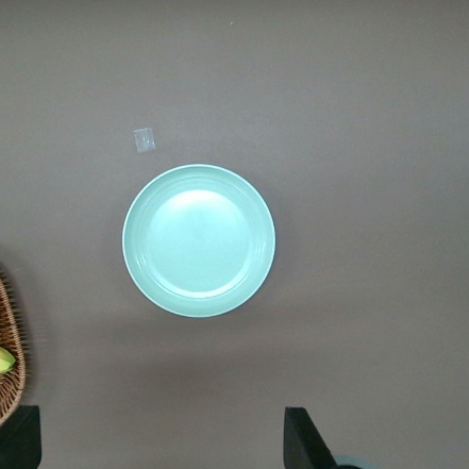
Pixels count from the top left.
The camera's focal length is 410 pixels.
left or right: gripper position relative to the pale mint-green plate at 199,234 in the image? Left.
Does the small pale scrap sit right of your fingertips? No.
Using the small pale scrap as the origin, is the pale mint-green plate at 199,234 up or down along the image's vertical axis? Down.
Say the robot moves its gripper 20 cm forward in the direction it's pointing. Would the fingertips end up short of where they'd be level with the pale mint-green plate at 199,234? Yes.
